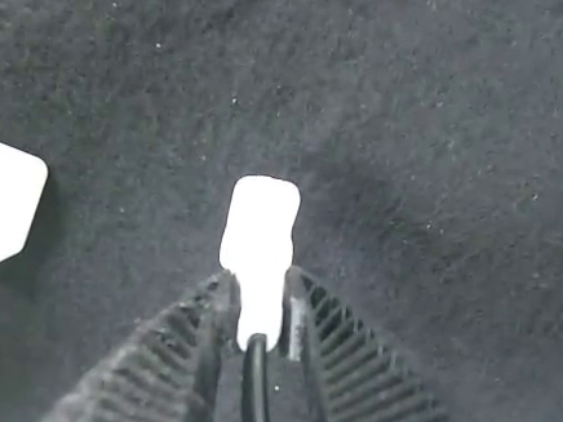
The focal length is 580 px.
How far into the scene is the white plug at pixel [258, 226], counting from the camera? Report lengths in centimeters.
13.7 cm
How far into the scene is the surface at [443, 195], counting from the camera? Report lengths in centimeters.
16.7 cm
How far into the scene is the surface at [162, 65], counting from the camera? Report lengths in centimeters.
16.2 cm
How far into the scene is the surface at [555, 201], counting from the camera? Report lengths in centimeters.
16.8 cm
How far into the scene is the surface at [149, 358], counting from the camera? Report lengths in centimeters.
10.0 cm
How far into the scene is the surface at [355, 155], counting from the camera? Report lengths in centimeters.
16.6 cm
